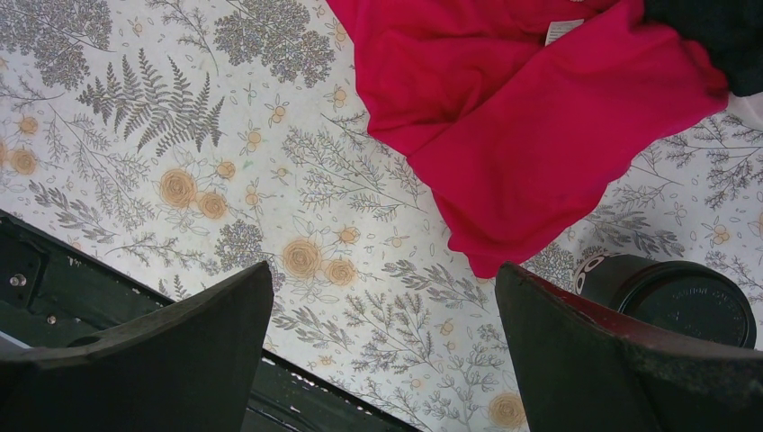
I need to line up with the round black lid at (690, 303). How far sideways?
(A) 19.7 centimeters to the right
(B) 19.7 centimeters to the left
A
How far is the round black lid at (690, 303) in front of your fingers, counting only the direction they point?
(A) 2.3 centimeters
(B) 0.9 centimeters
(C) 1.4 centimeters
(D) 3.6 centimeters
D
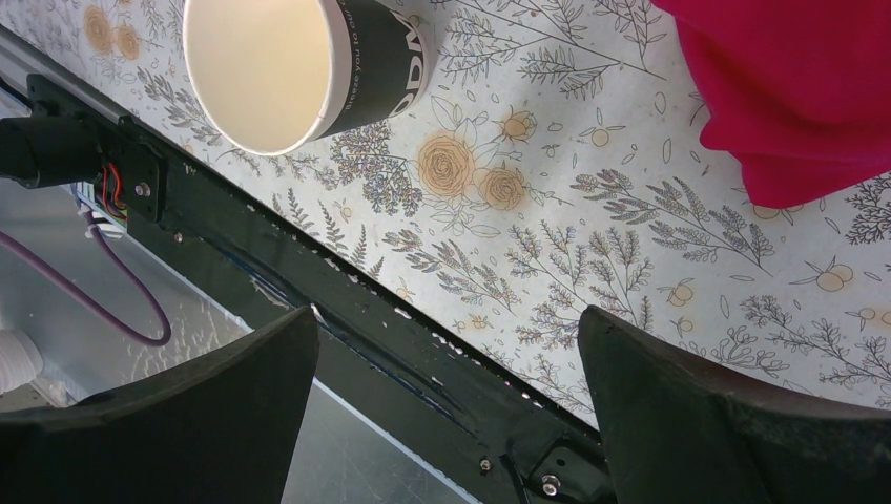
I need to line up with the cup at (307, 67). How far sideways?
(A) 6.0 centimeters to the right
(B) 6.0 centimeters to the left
B
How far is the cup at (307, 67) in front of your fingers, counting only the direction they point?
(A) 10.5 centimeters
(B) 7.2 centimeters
A
